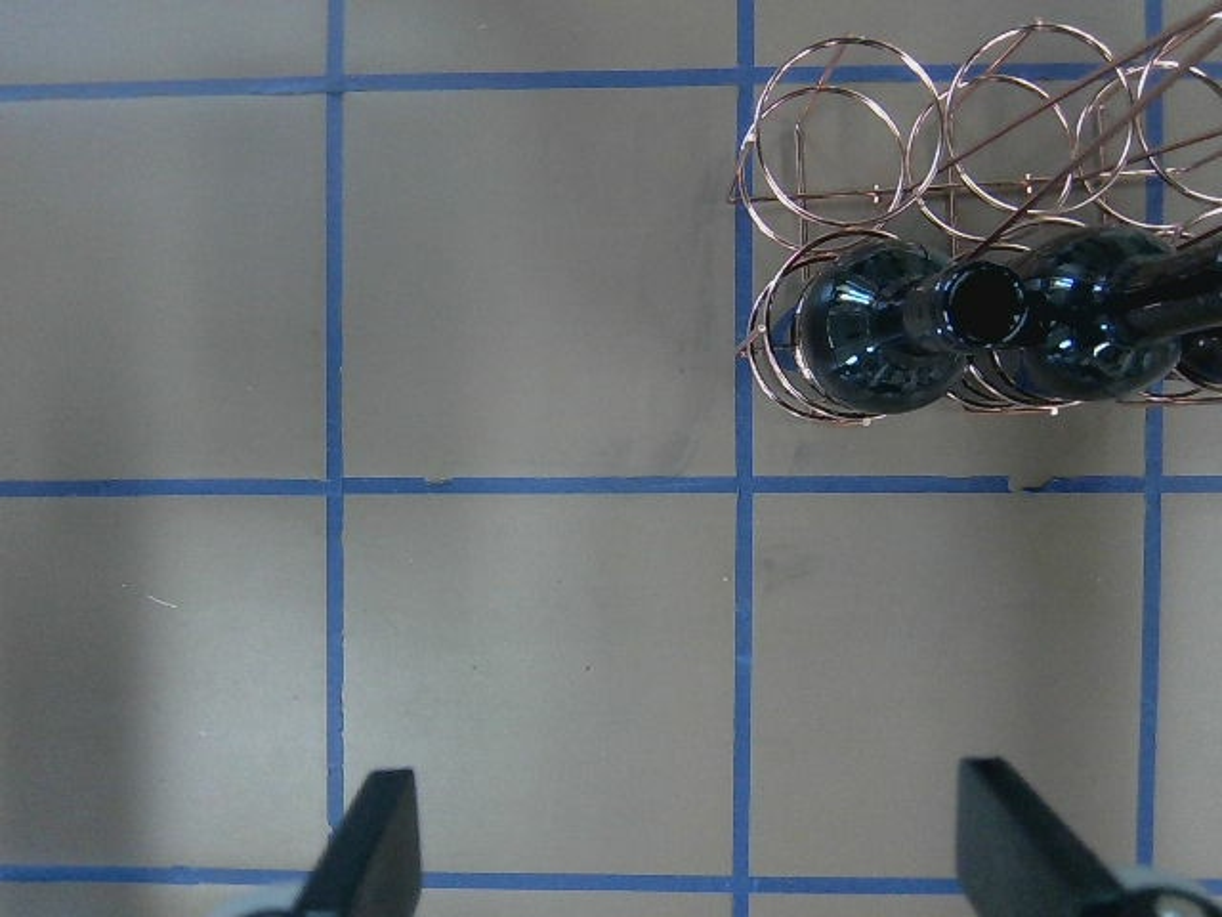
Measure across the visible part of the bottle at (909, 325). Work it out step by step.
Actual size: about 6.8 cm
Edges: (847, 251), (956, 382)
Apparent size = sqrt((956 - 847)^2 + (382 - 251)^2) = 170 px
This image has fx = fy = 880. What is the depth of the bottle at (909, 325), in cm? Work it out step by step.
Distance = focal length * actual size / apparent size = 880 * 6.8 / 170 = 35.2 cm
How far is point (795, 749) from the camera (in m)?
0.526
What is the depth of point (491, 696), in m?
0.531
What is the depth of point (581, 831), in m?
0.531
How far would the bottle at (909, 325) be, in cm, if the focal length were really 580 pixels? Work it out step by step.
Distance = focal length * actual size / apparent size = 580 * 6.8 / 170 = 23.2 cm
